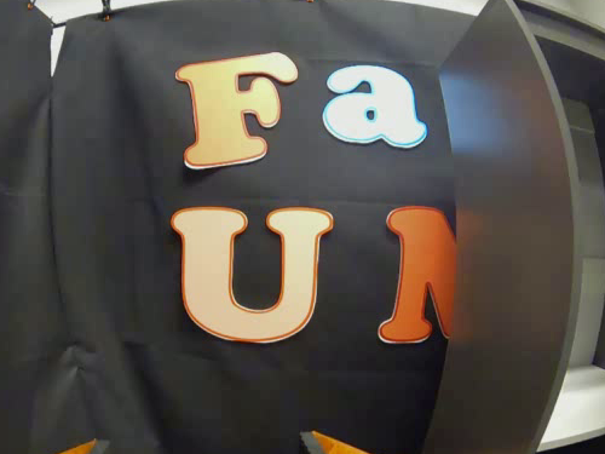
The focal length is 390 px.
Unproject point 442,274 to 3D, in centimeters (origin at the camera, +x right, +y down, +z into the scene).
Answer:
(28.9, 9.9, 75.2)

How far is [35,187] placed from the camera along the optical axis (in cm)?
64.5

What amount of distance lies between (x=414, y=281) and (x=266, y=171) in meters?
0.388

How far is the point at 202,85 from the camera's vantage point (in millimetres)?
814

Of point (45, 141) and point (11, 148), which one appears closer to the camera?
point (11, 148)

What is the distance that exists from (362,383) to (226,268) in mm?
384

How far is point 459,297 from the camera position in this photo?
0.630 m

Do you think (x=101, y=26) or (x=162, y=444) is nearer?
(x=162, y=444)

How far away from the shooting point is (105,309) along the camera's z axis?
2.320 feet

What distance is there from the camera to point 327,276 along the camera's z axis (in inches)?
29.52

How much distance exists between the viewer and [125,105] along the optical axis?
798 millimetres

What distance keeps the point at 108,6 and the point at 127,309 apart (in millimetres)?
965

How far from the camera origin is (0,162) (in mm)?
543

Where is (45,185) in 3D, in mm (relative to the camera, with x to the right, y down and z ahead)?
(-529, -115, 680)

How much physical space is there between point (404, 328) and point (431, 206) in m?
0.285

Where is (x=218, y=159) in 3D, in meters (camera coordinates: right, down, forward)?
(-0.170, -0.163, 0.787)

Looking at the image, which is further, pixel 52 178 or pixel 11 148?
pixel 52 178

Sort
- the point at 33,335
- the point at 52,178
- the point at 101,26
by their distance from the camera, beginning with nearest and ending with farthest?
the point at 33,335
the point at 52,178
the point at 101,26

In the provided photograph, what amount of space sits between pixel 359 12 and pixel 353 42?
13.1cm

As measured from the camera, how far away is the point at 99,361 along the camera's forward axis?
2.197ft

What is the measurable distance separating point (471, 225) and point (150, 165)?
0.645 m

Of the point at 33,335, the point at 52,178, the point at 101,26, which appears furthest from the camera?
the point at 101,26

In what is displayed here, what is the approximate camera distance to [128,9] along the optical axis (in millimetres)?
845
